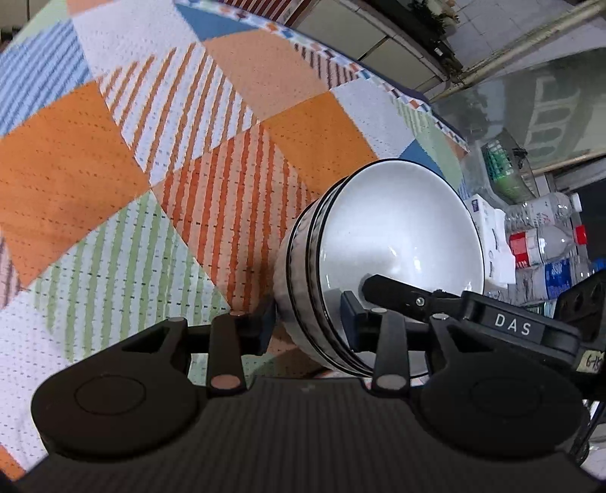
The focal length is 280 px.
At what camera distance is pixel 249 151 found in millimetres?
239

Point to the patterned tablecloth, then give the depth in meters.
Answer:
(114,159), 0.172 meters

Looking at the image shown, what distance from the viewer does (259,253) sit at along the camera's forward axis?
0.728 ft

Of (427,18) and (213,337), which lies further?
(427,18)

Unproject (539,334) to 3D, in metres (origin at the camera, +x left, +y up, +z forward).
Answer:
(-0.116, -0.049, 0.098)

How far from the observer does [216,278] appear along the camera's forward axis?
19.9cm

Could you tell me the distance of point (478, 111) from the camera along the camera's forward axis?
0.868 m

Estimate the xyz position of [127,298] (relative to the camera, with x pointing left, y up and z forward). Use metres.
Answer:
(0.120, -0.043, 0.160)

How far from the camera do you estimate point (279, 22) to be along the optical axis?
0.874 metres

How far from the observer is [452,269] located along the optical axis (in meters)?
0.172

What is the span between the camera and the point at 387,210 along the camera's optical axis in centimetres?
17.5

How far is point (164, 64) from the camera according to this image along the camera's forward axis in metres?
0.208

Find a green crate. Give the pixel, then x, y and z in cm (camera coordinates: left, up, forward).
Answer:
(504,175), at (-34.0, 10.3, 39.1)

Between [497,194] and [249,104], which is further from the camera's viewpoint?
[497,194]

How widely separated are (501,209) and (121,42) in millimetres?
615

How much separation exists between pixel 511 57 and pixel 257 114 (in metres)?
1.103

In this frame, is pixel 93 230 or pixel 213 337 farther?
pixel 93 230

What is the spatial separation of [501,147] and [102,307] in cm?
58.3

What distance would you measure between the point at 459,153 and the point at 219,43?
474 mm
